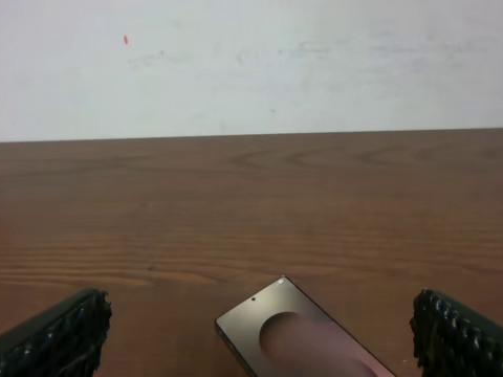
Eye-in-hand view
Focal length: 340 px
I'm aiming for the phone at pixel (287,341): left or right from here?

Right for the phone at pixel (287,341).

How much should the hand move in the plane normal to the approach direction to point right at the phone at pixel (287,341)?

Shift 0.7 in right and 5.7 in down.

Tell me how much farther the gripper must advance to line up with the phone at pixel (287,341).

4.3 in forward.

